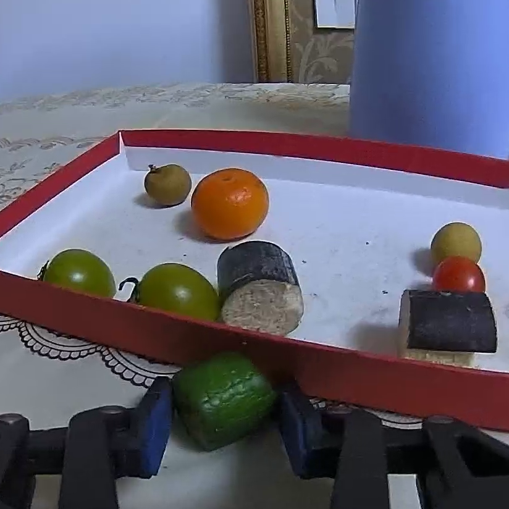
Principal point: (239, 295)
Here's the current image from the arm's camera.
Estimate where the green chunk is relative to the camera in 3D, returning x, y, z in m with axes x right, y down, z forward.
(-0.001, 0.039, 0.144)
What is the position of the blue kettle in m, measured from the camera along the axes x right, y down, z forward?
(0.157, -0.151, 0.287)
